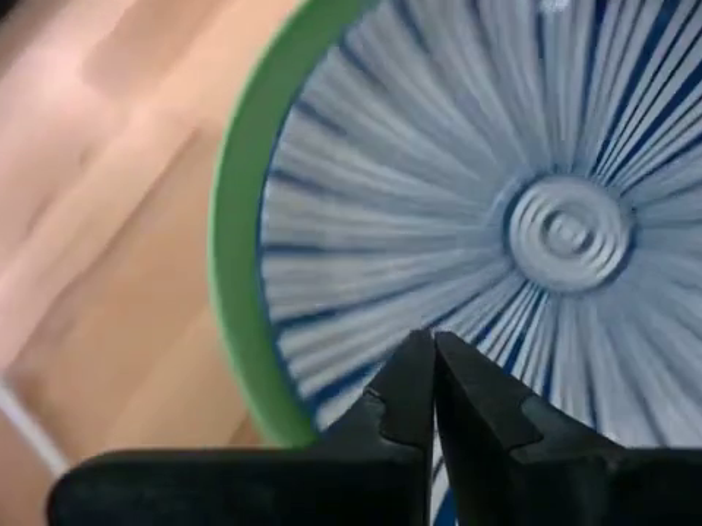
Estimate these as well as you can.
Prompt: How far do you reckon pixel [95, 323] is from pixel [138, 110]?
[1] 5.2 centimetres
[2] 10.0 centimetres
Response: 2

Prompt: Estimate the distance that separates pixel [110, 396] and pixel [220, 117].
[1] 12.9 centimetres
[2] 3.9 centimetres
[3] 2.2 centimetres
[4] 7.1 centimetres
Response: 1

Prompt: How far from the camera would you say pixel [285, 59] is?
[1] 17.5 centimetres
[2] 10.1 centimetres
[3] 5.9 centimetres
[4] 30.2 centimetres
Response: 1

